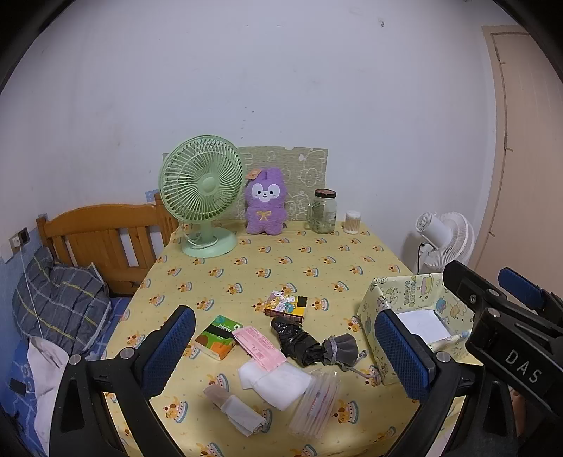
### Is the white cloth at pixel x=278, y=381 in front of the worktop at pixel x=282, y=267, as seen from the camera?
Yes

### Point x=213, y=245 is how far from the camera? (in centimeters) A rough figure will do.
Maybe 60 centimeters.

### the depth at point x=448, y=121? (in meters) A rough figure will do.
Its depth is about 0.66 meters.

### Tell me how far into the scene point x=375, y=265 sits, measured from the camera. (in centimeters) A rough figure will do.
56 centimeters.

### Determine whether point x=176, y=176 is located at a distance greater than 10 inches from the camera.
Yes

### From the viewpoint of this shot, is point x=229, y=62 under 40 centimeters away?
No

